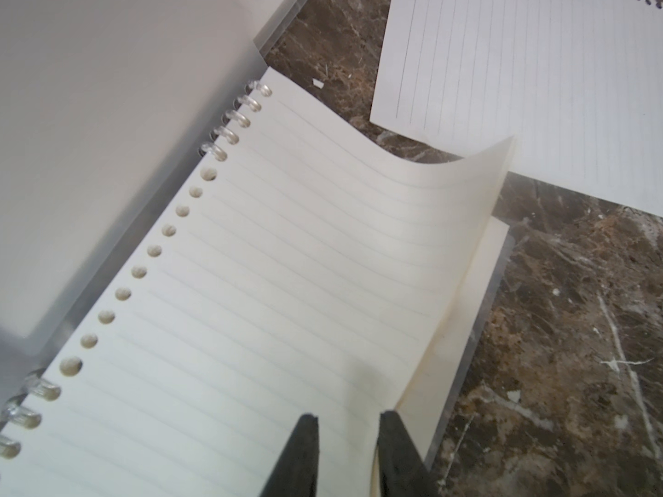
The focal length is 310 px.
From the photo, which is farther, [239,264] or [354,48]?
[354,48]

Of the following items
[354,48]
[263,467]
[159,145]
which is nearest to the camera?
[263,467]

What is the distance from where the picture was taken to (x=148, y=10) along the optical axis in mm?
164

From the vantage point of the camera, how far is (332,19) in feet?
0.606

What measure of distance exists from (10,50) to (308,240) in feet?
0.517

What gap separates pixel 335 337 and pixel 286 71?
0.442 feet

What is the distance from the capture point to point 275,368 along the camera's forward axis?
0.132 meters

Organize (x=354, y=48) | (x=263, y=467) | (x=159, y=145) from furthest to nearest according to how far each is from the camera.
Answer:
(x=354, y=48) > (x=159, y=145) > (x=263, y=467)

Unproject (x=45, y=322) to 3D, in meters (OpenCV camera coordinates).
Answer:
(-0.111, 0.027, 0.125)

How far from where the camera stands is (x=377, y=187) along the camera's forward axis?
158 mm

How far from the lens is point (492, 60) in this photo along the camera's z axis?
193mm

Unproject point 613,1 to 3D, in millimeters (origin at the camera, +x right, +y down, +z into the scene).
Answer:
(211, -172, 222)

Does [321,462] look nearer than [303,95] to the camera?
Yes

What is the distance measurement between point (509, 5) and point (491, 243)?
0.163 meters

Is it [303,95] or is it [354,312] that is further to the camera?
[303,95]

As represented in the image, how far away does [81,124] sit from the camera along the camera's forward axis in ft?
0.478

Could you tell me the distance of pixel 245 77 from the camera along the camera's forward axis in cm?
16.3

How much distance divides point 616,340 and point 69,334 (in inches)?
10.27

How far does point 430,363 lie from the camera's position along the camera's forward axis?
142 millimetres

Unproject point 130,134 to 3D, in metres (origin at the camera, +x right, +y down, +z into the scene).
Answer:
(-0.091, -0.048, 0.147)

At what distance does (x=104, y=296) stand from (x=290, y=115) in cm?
11.3

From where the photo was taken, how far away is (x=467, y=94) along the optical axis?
18.5 cm

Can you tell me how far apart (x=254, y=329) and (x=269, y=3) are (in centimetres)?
16.4
